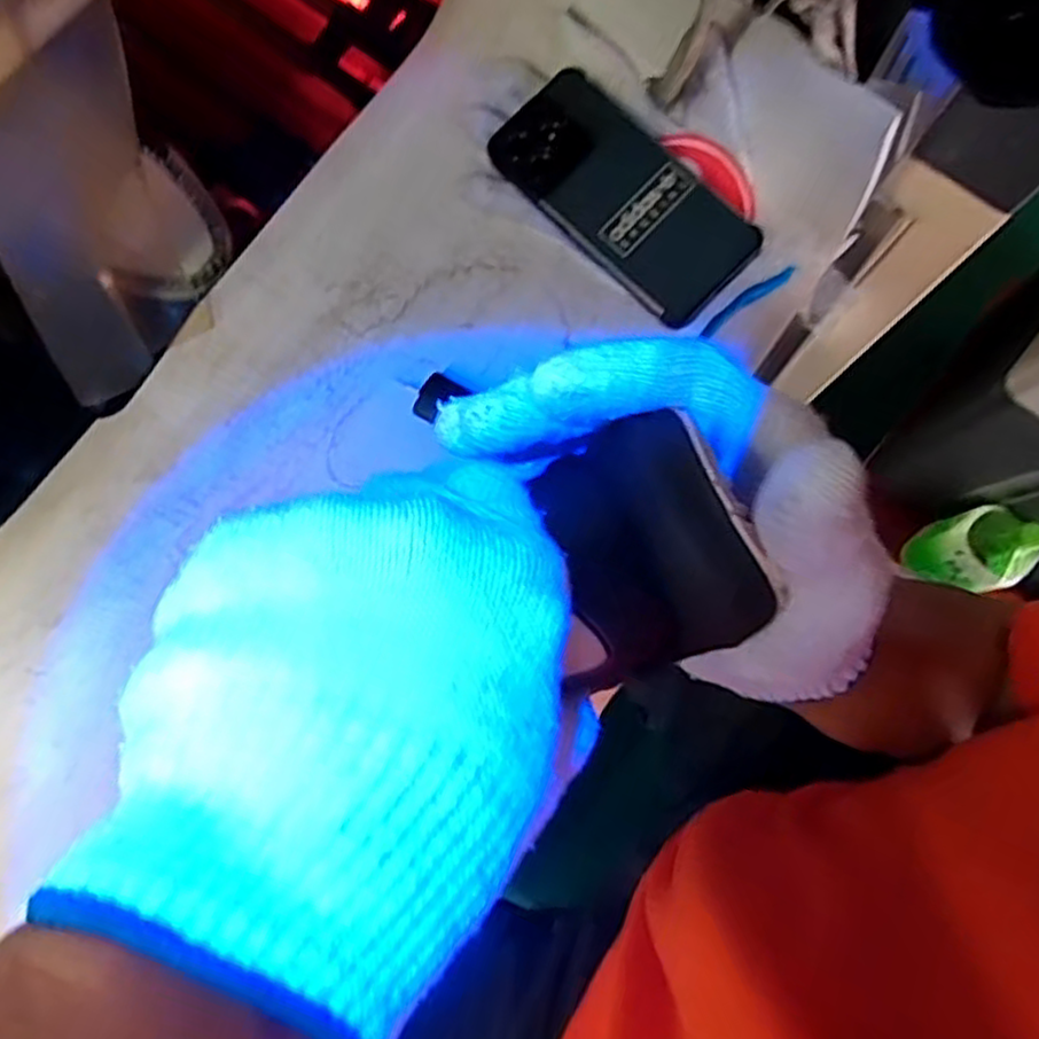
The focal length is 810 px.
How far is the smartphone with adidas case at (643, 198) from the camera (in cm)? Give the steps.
Endpoints: (522, 105), (727, 287)
Physical size: about 16.4 cm
Size in pixels = sqrt((727 - 522)^2 + (287 - 105)^2) = 274 px
Depth = focal length * physical size / size in pixels = 810 * 16.4 / 274 = 48.5 cm
